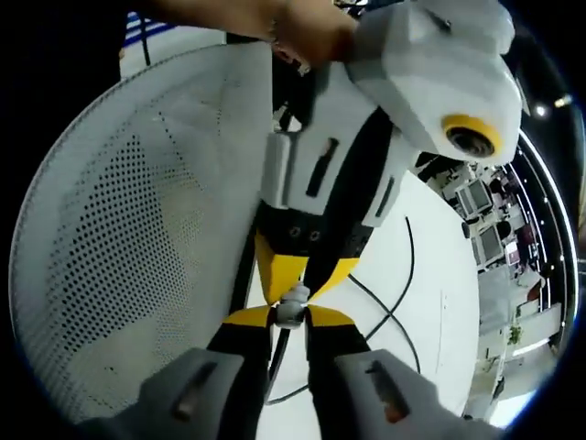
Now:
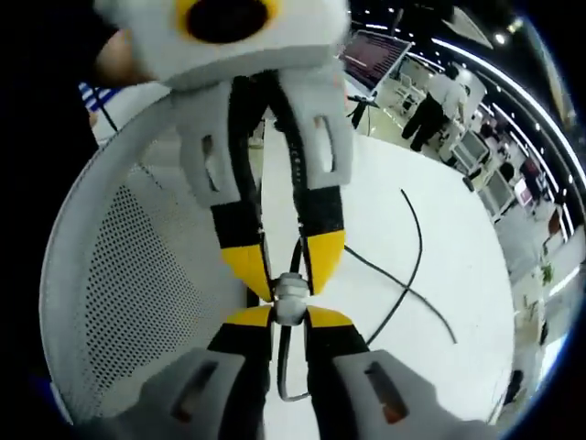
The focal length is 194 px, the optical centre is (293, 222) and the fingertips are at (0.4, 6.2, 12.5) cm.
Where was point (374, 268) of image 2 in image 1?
[362, 287]
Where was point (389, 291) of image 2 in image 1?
[373, 312]
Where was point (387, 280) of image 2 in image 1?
[373, 302]
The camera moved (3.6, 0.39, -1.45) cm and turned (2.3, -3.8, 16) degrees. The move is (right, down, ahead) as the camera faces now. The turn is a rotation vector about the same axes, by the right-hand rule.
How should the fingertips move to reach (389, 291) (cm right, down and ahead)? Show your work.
Match in image 1: (373, 312)
Lens distortion: too large to triangulate
Depth ~ 31.0 cm
Right of the camera ~ 17.9 cm
Down from the camera ~ 12.8 cm
Offset = (right, down, depth) - fingertips = (17.9, 12.8, 31.0) - (0.4, 6.2, 12.5) = (17.5, 6.6, 18.5) cm
Would the fingertips close on that exact spot? no
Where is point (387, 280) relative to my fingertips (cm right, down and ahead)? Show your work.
Match in image 1: (373, 302)
Lens distortion: too large to triangulate
Depth ~ 32.1 cm
Right of the camera ~ 17.8 cm
Down from the camera ~ 11.0 cm
Offset = (right, down, depth) - fingertips = (17.8, 11.0, 32.1) - (0.4, 6.2, 12.5) = (17.4, 4.8, 19.6) cm
Would the fingertips close on that exact spot? no
